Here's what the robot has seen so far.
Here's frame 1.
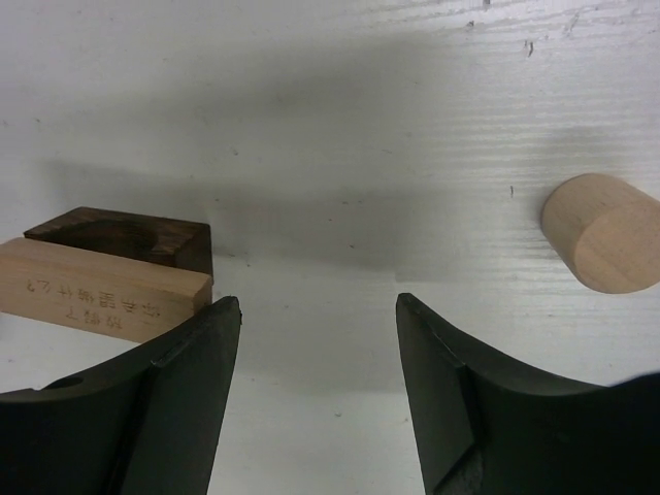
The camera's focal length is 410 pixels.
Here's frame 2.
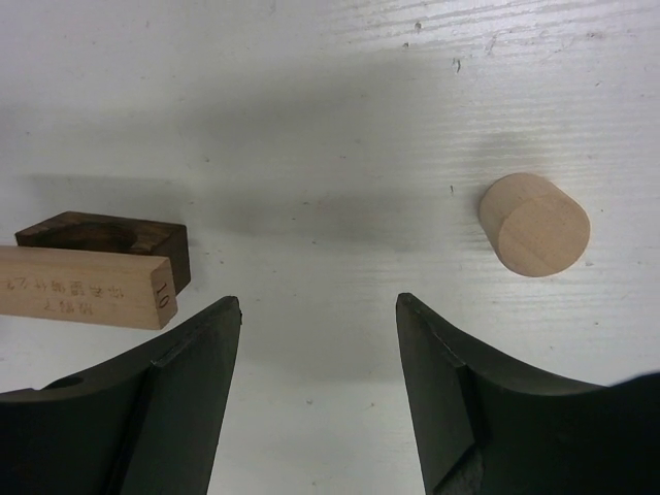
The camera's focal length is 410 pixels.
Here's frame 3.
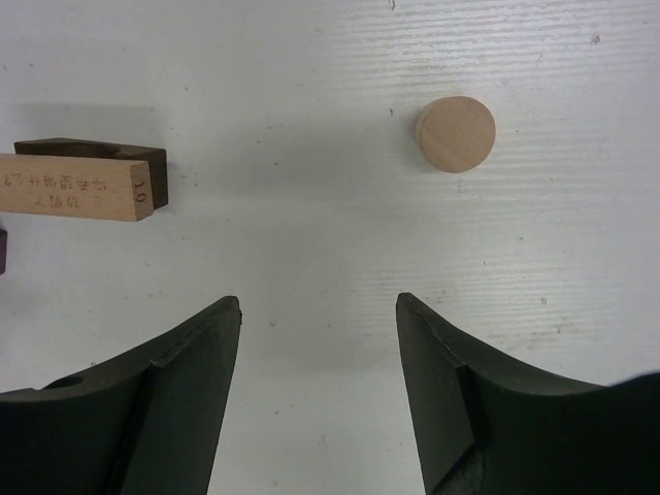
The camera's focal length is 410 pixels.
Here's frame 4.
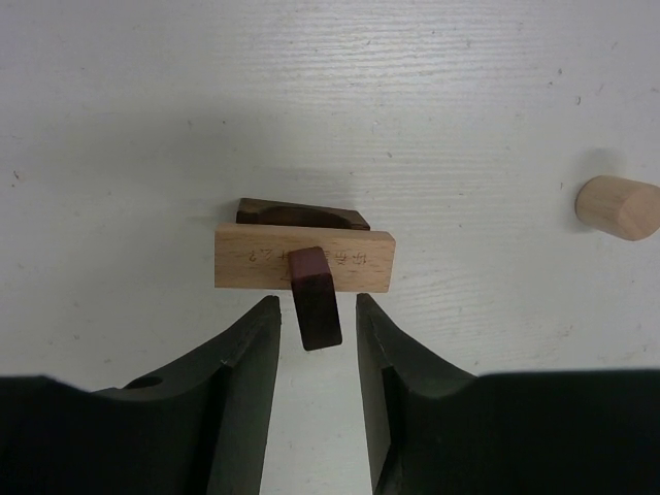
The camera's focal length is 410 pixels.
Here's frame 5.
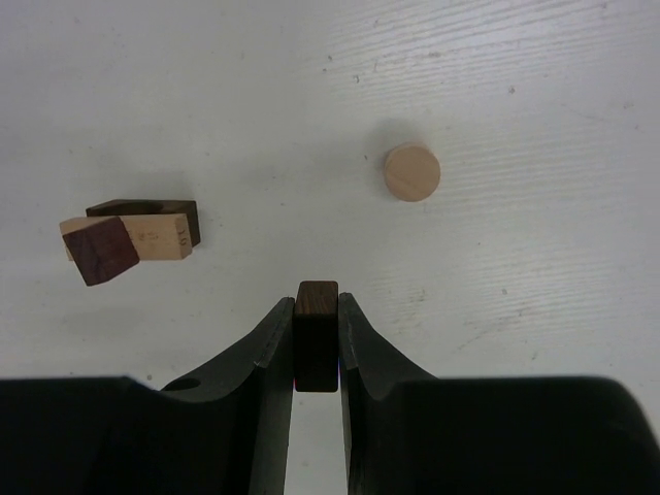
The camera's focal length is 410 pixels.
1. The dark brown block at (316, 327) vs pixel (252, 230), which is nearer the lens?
The dark brown block at (316, 327).
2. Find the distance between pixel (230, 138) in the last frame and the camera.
Approximately 9.9 in.
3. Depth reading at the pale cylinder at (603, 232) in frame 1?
Approximately 4.3 in.
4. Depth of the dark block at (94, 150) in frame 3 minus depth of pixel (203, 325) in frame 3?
Approximately 3.5 in.
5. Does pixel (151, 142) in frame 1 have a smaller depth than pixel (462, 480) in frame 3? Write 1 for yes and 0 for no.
0
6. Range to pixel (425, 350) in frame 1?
Approximately 4.0 in.
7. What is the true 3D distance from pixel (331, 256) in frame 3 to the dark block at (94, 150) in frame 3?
Approximately 5.1 in.
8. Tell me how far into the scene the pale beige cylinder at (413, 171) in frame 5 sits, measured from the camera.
Approximately 8.4 in.
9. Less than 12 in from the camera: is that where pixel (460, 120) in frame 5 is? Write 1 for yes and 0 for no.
1
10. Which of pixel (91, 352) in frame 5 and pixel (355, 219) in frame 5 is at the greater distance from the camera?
Pixel (91, 352) in frame 5.
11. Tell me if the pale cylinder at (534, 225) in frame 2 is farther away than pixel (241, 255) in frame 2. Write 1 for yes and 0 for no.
0
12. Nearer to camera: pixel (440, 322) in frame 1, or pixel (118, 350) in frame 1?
Pixel (440, 322) in frame 1.
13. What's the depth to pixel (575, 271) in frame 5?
Approximately 9.7 in.
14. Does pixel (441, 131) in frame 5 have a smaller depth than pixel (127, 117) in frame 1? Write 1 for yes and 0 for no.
0
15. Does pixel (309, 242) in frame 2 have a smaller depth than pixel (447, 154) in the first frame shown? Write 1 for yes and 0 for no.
0
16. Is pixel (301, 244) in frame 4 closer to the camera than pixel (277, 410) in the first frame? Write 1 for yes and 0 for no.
1
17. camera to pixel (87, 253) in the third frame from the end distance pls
Approximately 9.2 in.
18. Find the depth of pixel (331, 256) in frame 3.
Approximately 8.4 in.
